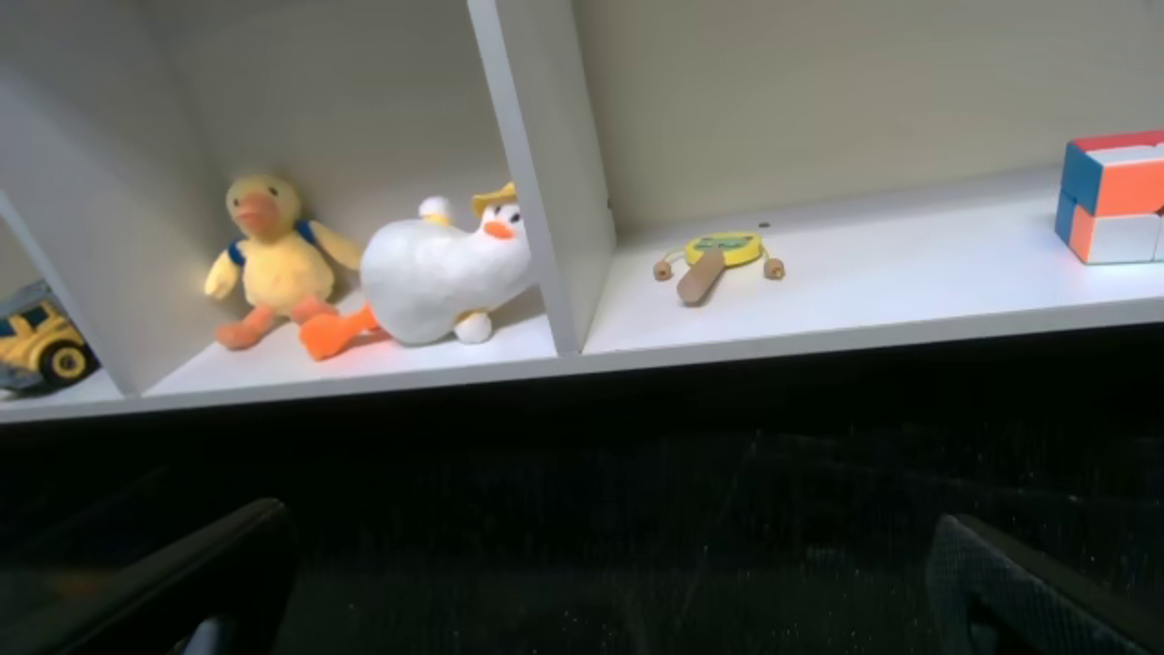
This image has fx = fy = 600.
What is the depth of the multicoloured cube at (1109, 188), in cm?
30.7
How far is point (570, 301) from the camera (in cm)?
31.8
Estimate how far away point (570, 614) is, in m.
0.28
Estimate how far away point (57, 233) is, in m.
0.37
